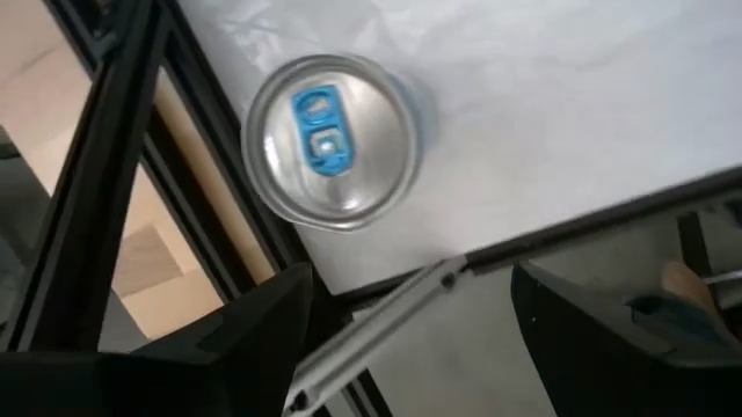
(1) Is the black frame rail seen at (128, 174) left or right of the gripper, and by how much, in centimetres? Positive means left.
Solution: 12.9
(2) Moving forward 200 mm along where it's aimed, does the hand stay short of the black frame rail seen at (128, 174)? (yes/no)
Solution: No
